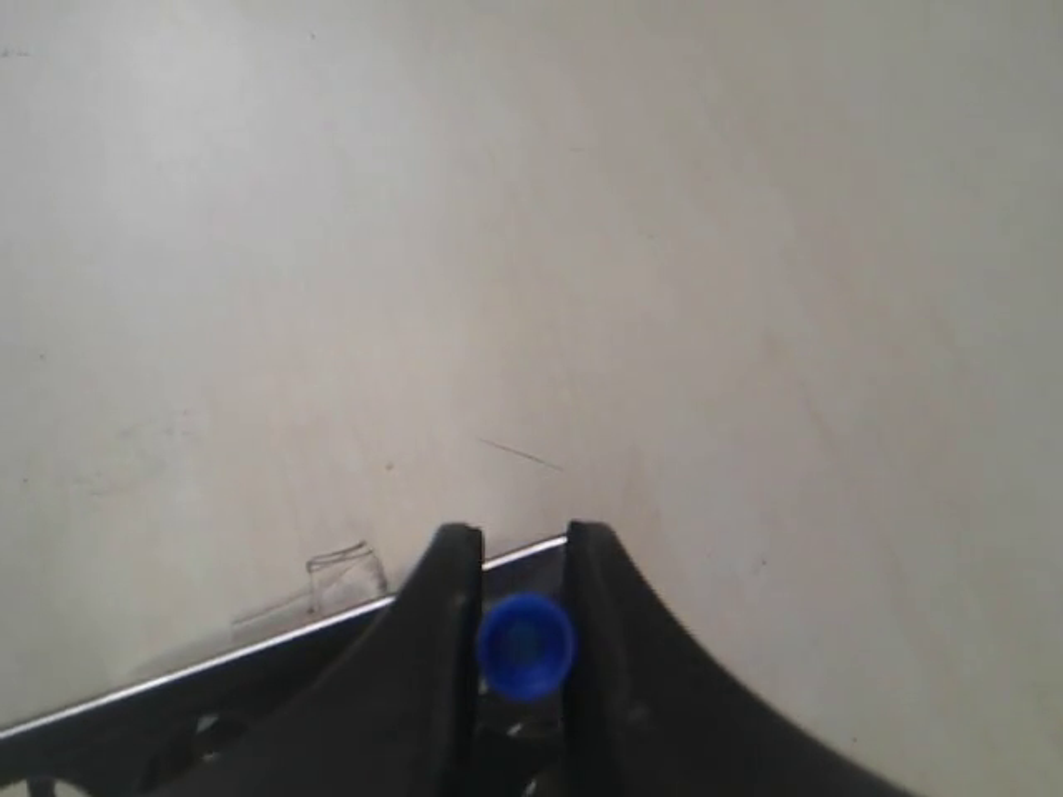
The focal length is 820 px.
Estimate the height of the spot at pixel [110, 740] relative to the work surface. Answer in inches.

roughly 3.4 inches

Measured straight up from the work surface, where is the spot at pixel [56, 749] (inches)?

roughly 3.4 inches

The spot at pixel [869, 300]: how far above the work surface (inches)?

roughly 0.0 inches

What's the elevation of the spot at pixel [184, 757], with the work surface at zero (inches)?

roughly 3.3 inches

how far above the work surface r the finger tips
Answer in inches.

roughly 4.3 inches

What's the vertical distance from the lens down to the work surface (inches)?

roughly 9.2 inches

